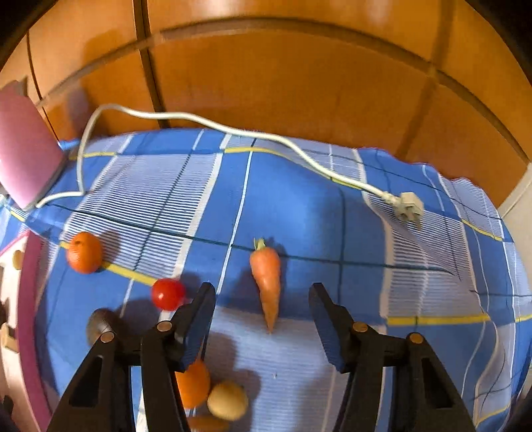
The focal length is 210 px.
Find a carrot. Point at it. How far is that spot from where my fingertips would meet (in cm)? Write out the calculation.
Where the fingertips would meet: pixel (263, 287), depth ≈ 12.9 cm
Carrot: pixel (266, 282), depth ≈ 14.0 cm
Ahead = object depth - fingertip depth = 14.0 - 12.9 = 1.1 cm
Right of the fingertips ≈ 0.2 cm
Down from the fingertips ≈ 0.0 cm
Straight-line distance = sqrt(ahead^2 + right^2 + down^2) = sqrt(1.1^2 + 0.2^2 + 0.0^2) = 1.1 cm
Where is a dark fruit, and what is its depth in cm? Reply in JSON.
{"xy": [100, 324], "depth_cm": 9.9}
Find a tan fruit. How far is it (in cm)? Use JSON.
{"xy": [228, 400], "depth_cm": 9.0}
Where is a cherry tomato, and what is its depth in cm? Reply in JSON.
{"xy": [168, 294], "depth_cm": 12.7}
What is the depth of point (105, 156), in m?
0.23
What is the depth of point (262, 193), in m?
0.19
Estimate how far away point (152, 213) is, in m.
0.18
